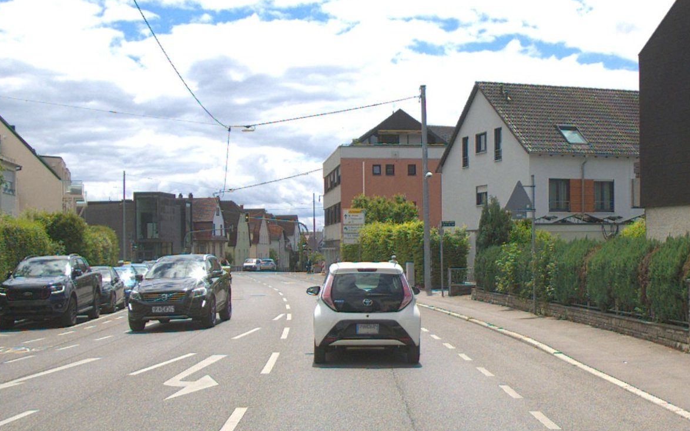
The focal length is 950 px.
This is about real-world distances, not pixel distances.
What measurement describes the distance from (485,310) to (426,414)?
1836 centimetres

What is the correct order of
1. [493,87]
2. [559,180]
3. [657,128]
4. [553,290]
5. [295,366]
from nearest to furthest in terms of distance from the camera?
[295,366]
[553,290]
[657,128]
[559,180]
[493,87]

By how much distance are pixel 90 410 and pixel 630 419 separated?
218 inches

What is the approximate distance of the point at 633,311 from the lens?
58.2ft

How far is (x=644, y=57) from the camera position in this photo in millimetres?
26874

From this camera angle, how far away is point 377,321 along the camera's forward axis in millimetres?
13428

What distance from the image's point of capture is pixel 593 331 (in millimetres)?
18577

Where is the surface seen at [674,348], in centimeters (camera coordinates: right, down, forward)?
(540, 208, 1515)

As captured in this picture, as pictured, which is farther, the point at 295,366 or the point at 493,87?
the point at 493,87

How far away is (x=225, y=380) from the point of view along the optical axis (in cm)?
1229

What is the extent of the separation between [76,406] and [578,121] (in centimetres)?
4508

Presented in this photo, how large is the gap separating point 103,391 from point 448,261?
3435cm

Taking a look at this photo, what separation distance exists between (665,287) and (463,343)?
12.5 ft

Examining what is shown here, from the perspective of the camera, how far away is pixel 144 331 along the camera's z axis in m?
22.4

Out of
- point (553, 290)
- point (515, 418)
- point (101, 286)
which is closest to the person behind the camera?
point (515, 418)

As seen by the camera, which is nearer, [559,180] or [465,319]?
[465,319]

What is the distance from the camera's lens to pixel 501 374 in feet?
41.9

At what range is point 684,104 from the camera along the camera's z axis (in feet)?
82.8

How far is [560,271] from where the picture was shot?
895 inches

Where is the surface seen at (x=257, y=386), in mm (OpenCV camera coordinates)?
(-1068, 1989, 11641)

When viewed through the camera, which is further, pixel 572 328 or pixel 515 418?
pixel 572 328

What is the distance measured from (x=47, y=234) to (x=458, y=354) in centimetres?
2881

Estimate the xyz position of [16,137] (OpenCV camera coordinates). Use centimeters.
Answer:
(-2512, -569, 7545)
